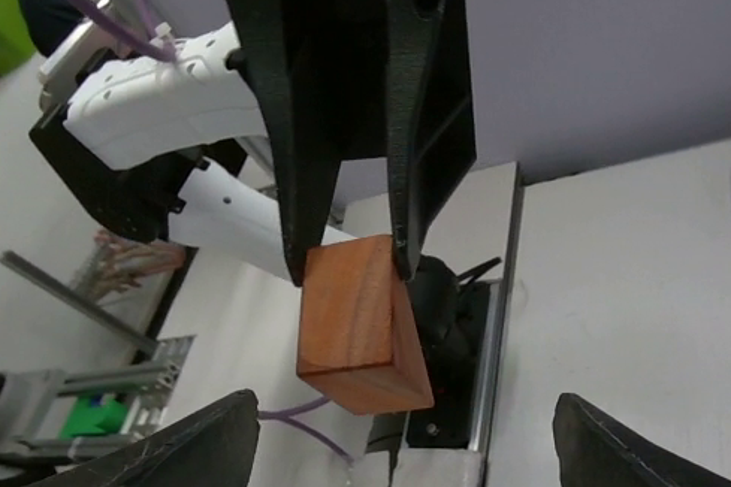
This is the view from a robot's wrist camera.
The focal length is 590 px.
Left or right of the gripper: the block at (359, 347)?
Left.

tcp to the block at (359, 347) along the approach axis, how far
0.7in.

